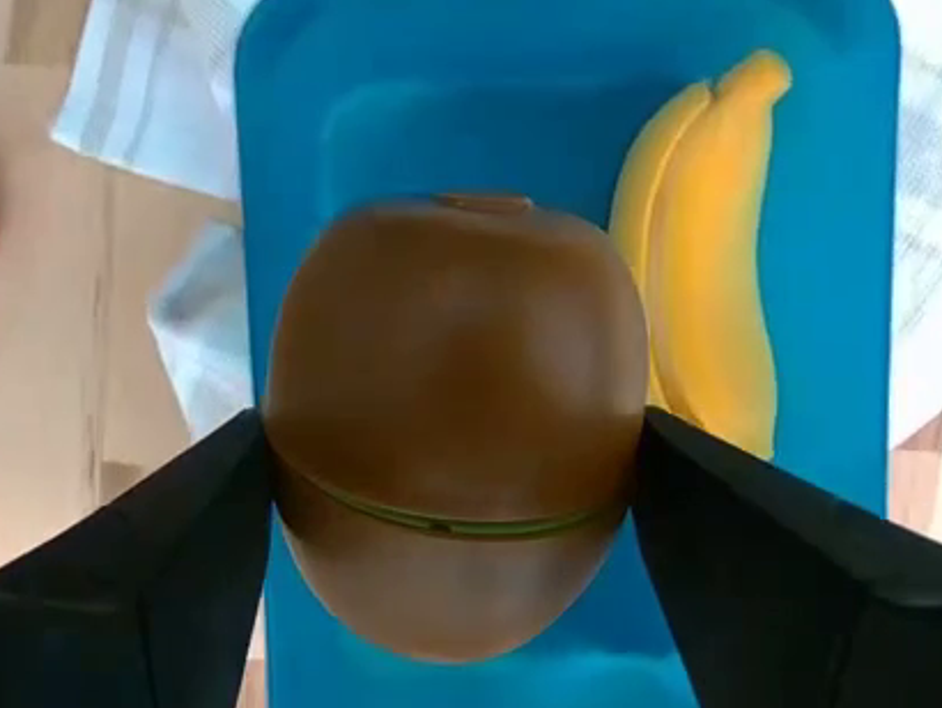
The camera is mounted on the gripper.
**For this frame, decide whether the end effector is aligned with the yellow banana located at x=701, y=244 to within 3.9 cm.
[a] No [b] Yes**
a

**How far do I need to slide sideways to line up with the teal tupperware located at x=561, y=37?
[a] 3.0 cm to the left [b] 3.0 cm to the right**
b

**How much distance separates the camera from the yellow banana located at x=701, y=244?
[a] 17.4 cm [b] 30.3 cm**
a

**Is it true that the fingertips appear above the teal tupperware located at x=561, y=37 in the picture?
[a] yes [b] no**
b

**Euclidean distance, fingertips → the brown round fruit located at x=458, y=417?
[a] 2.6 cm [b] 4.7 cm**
a

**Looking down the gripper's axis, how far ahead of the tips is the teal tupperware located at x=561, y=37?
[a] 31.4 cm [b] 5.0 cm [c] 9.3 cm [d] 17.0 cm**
c

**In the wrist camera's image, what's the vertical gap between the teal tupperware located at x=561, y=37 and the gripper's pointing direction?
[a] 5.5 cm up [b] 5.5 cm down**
a

